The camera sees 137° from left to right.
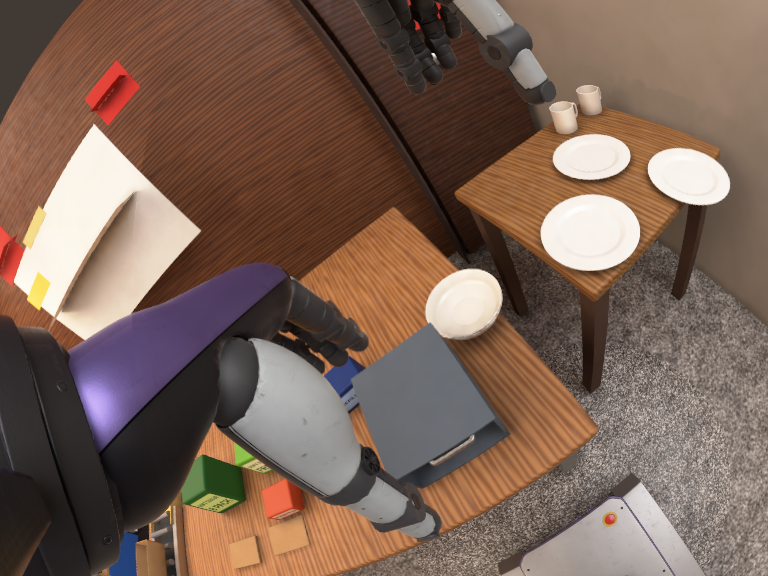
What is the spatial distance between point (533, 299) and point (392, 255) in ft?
2.771

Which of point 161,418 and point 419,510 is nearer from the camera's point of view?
point 161,418

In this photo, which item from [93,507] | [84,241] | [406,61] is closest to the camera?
[93,507]

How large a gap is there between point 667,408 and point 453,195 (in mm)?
1441

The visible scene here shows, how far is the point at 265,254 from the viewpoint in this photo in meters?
1.592

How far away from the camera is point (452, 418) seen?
0.525 metres

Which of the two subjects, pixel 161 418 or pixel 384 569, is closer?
pixel 161 418

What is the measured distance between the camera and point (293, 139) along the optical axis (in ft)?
4.332

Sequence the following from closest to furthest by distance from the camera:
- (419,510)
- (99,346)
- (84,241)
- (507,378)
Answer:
(99,346) → (419,510) → (507,378) → (84,241)

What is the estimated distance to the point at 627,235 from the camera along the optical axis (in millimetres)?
591

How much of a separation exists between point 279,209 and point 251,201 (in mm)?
146

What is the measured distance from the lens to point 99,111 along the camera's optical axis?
75.2 cm

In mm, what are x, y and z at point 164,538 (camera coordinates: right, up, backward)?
(-919, -1048, -828)

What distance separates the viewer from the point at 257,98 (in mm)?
1156

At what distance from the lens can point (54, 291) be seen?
3.300 feet

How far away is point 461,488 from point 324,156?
1.412m

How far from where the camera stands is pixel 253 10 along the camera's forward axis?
91.3cm

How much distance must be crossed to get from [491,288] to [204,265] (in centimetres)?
140.6

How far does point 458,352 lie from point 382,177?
1.105 m

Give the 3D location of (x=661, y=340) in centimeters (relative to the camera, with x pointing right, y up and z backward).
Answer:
(119.7, -22.7, -101.3)

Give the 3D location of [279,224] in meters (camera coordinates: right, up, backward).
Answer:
(-0.522, 0.317, -1.531)

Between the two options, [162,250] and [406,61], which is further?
[162,250]

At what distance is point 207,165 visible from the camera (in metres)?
1.238
